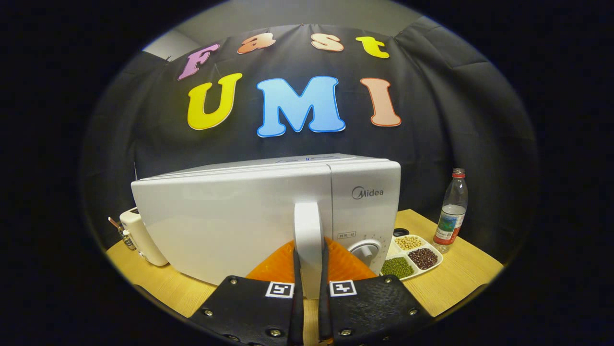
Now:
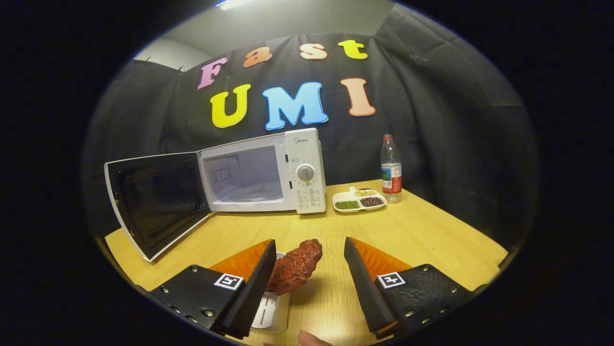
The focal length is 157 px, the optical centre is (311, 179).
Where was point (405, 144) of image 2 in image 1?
[431, 165]
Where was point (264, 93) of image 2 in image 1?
[259, 85]
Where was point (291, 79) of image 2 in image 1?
[297, 70]
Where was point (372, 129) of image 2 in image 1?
[396, 145]
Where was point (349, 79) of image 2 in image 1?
[371, 78]
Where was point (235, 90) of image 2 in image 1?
[221, 80]
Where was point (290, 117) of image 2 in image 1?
[294, 121]
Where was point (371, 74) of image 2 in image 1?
[394, 76]
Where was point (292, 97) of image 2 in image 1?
[298, 93]
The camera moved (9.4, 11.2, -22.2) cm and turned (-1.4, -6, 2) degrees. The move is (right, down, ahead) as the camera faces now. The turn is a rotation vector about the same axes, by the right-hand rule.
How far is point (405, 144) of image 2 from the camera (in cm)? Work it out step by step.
In image 1: (431, 165)
Lens distortion: too large to triangulate
Depth by eye ≈ 73.2 cm
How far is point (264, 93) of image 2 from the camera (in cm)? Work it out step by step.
In image 1: (259, 85)
Lens distortion: too large to triangulate
Depth by eye ≈ 77.5 cm
